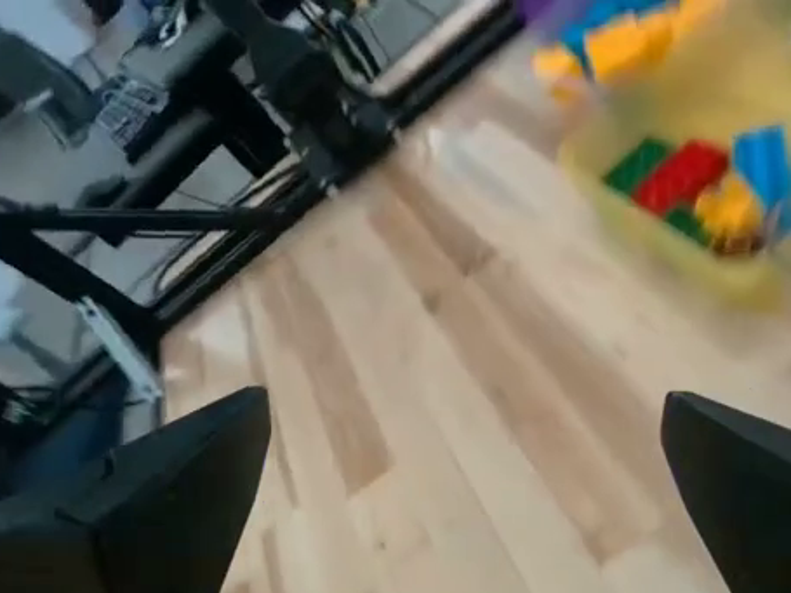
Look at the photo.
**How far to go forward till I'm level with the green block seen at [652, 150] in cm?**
approximately 36.7 centimeters

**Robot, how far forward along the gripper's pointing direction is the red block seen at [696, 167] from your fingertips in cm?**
approximately 32.9 centimeters

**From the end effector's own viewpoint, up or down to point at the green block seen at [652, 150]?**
up

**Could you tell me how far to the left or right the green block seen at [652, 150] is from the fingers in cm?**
17.3 centimeters to the right

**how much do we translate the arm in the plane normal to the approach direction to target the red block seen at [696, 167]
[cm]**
19.1 centimeters to the right, 1.3 centimeters up

